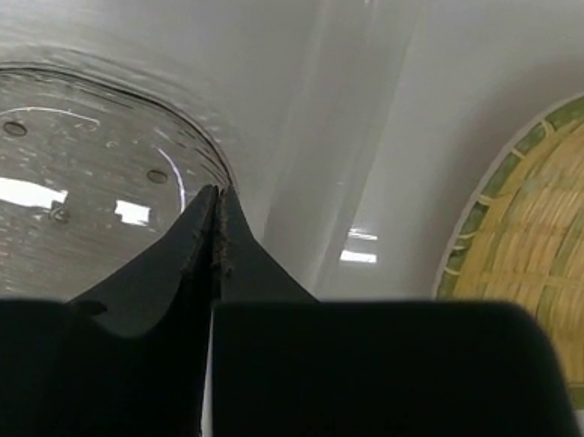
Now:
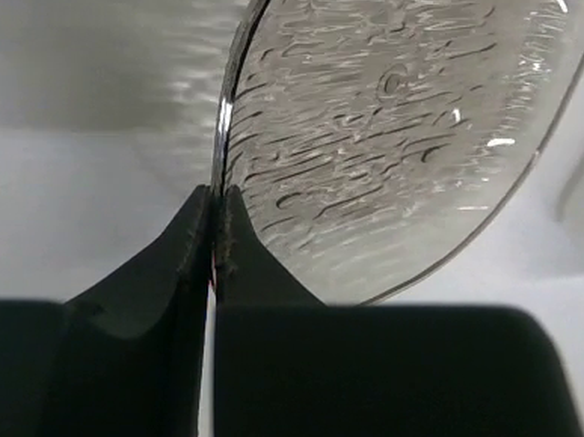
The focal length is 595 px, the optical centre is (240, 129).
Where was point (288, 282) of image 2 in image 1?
on the gripper
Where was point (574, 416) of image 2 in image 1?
on the gripper
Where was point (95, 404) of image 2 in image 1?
on the gripper
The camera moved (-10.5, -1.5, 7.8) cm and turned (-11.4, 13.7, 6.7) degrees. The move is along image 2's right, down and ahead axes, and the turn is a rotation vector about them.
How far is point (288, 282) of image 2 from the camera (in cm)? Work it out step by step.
Match in image 1: it moves with the camera, so can't triangulate
Depth: about 8.7 cm
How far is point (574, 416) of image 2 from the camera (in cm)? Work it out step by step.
Match in image 1: it moves with the camera, so can't triangulate
Depth: about 3.2 cm
